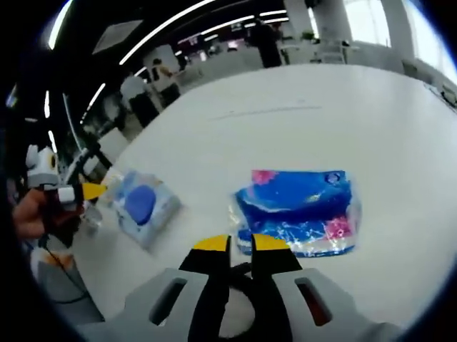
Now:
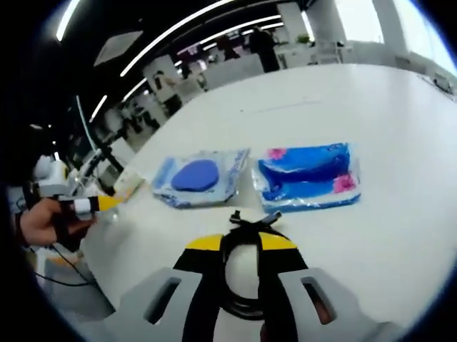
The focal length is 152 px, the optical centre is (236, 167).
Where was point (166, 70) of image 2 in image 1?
[165, 60]
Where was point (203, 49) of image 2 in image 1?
[204, 40]
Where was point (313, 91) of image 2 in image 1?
[315, 94]
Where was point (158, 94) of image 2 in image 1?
[155, 84]
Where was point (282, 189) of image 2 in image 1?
[264, 227]
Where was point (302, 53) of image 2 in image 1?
[306, 49]
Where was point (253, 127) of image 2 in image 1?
[241, 134]
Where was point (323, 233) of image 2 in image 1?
hidden
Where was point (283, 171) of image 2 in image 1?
[265, 209]
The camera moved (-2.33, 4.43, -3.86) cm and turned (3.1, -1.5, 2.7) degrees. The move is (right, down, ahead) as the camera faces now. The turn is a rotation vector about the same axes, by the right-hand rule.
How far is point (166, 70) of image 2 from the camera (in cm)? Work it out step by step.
Match in image 1: (165, 60)
Lens distortion: too large to triangulate
Estimated depth ~ 331.2 cm
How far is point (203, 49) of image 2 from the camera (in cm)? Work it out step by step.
Match in image 1: (204, 40)
Lens distortion: too large to triangulate
Estimated depth ~ 269.8 cm
